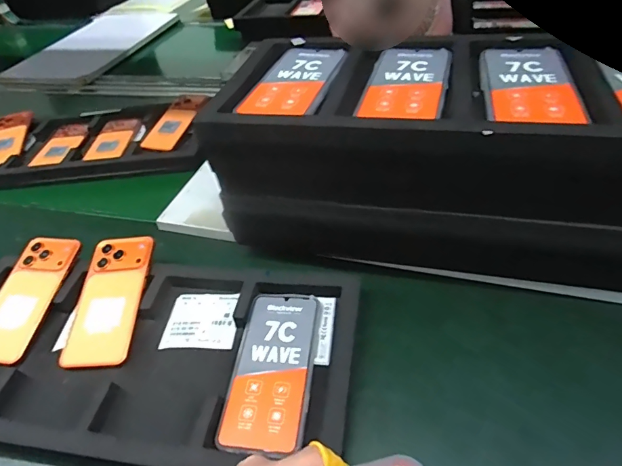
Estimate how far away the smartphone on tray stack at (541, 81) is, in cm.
40.6
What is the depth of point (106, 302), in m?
0.49
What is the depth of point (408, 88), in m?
0.43
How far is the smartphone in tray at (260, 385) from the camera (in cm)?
42.1
